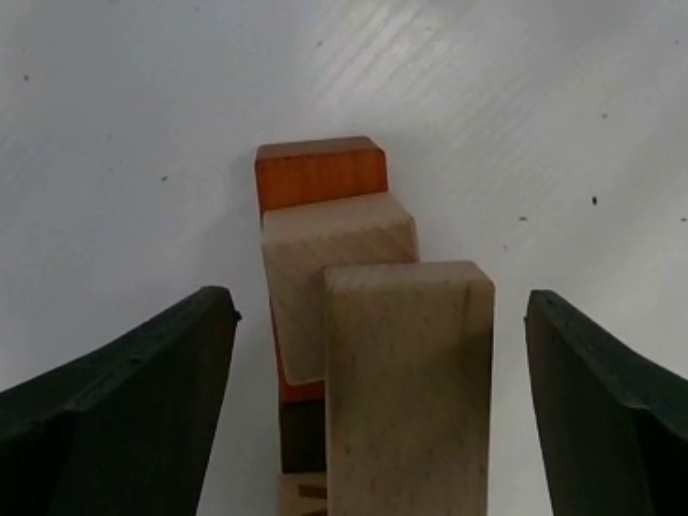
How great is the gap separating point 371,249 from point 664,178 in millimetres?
109

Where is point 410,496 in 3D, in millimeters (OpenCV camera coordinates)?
(12, 44, 137)

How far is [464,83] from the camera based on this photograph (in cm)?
19.1

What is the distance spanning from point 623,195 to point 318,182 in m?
0.093

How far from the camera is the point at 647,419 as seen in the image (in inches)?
3.15

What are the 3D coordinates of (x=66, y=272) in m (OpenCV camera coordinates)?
(-0.072, 0.003, 0.197)

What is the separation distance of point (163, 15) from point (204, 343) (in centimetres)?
9.1

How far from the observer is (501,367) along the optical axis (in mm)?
215

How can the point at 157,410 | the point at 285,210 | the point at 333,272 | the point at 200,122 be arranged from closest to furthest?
the point at 157,410
the point at 333,272
the point at 285,210
the point at 200,122

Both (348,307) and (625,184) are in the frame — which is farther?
(625,184)

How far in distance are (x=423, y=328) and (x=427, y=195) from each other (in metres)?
0.076

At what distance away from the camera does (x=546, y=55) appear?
191 millimetres

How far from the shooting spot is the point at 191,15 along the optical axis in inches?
7.16

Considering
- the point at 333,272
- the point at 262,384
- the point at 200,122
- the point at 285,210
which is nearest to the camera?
the point at 333,272

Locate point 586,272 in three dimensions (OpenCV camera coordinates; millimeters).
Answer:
(70, 4, 209)

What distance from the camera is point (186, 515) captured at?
12.5 centimetres

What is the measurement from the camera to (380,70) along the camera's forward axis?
189mm

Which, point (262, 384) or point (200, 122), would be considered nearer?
point (200, 122)

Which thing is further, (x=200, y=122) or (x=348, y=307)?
(x=200, y=122)

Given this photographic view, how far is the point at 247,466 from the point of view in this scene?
21.6 cm

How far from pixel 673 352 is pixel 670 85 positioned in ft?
0.266

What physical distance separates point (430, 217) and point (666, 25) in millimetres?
84

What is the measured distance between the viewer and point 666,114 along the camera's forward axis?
0.649ft
